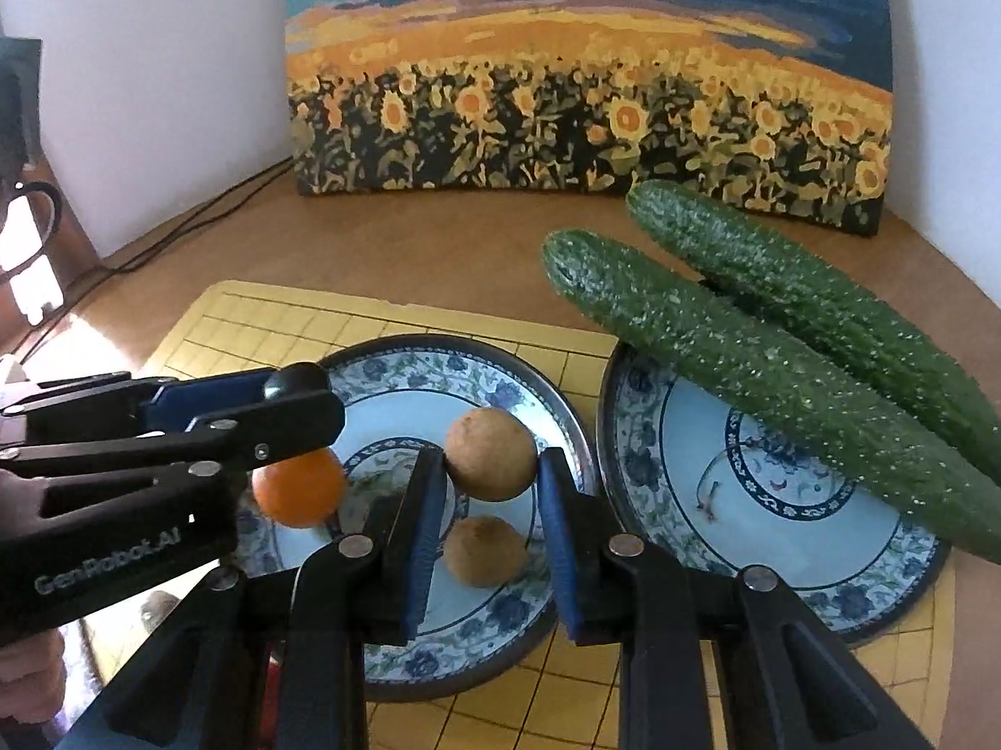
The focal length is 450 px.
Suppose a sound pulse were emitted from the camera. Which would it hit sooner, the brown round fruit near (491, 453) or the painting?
The brown round fruit.
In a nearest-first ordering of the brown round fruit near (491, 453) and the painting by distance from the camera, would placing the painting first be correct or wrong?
Wrong.
